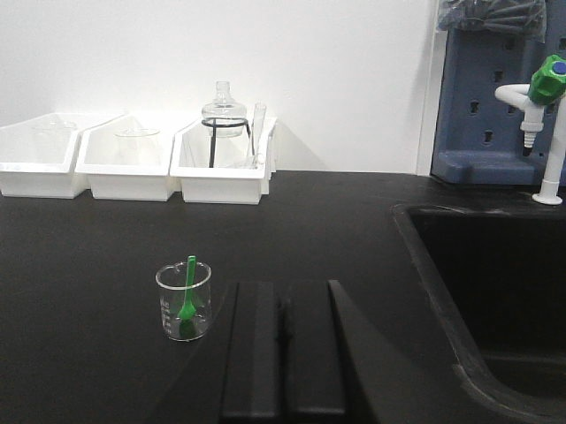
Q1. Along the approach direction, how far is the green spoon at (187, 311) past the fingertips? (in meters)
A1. 0.232 m

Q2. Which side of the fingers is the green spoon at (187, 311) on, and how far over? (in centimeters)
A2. left by 8.3 cm

